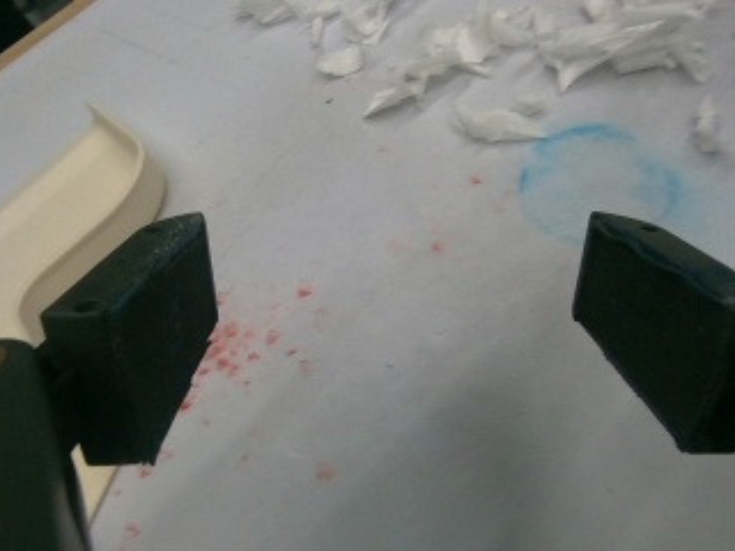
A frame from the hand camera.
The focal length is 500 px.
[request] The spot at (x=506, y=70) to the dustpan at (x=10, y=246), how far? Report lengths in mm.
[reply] 229
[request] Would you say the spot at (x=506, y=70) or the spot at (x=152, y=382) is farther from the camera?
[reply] spot at (x=506, y=70)
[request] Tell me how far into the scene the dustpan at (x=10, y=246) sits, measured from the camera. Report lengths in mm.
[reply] 225
